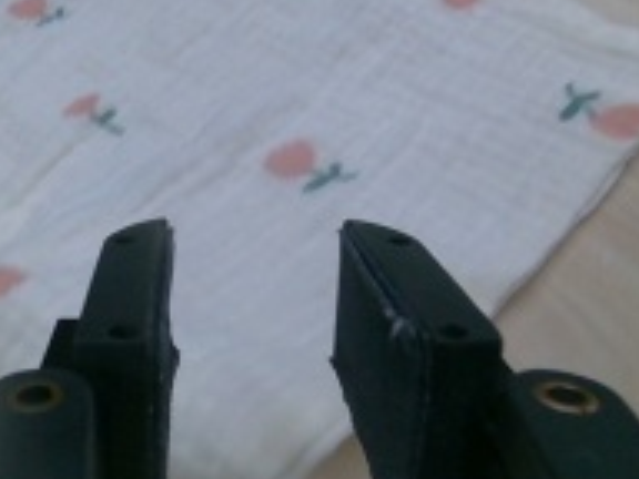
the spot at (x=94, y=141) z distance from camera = 24.2 centimeters
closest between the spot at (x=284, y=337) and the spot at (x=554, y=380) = the spot at (x=554, y=380)
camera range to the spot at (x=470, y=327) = 7.9 centimeters
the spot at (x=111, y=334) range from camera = 7.3 centimeters
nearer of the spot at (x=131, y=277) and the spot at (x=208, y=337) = the spot at (x=131, y=277)
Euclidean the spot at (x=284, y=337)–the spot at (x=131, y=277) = 11.5 centimeters
